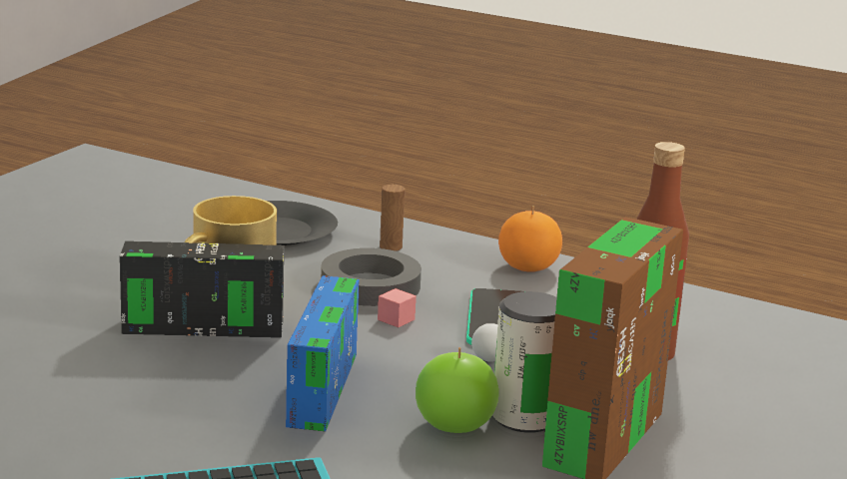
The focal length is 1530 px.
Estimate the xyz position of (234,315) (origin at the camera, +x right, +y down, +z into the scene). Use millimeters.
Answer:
(-200, 81, 1620)

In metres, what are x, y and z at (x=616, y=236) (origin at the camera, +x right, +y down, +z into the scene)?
(0.178, -0.003, 1.413)

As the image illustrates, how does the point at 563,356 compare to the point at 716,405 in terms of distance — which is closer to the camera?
the point at 563,356

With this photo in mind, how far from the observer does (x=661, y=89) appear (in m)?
5.642

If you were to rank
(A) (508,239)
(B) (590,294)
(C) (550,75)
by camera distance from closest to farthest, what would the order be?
(B) (590,294) < (A) (508,239) < (C) (550,75)

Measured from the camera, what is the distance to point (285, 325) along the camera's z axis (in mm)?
1662

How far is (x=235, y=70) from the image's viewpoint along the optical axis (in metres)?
5.606

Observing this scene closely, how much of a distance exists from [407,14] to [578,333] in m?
5.333

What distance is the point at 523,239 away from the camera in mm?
1797

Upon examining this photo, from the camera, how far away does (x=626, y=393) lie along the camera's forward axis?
1.387 meters

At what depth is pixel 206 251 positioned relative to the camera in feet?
5.278

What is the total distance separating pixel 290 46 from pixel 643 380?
15.359 feet

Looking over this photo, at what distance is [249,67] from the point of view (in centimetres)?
565.3

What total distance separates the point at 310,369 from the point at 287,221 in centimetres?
54.6

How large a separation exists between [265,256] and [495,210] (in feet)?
9.131

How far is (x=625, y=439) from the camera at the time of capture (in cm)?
141.6

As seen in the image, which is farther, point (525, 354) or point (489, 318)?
point (489, 318)
